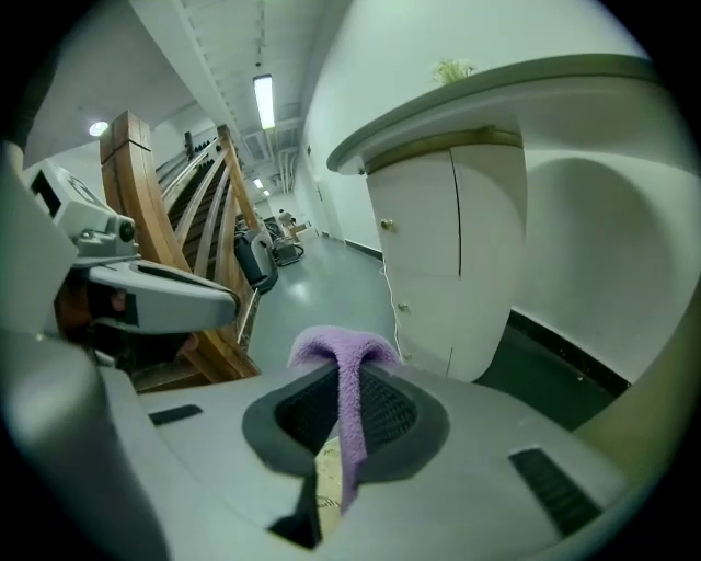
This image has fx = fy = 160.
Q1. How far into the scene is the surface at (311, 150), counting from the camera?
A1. The camera sees the surface at (311, 150) at a depth of 253.1 cm.

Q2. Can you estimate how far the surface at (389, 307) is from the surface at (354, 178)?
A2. The distance from the surface at (354, 178) to the surface at (389, 307) is 136.4 cm.

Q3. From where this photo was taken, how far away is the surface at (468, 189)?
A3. Relative to the camera, the surface at (468, 189) sits at a depth of 21.0 cm.

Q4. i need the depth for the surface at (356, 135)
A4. The estimated depth of the surface at (356, 135) from the camera is 20.6 cm.

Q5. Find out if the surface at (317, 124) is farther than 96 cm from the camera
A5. yep

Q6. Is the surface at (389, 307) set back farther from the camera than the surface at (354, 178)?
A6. nope

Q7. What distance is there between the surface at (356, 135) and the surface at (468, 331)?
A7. Straight-line distance, the surface at (356, 135) to the surface at (468, 331): 47.0 cm.

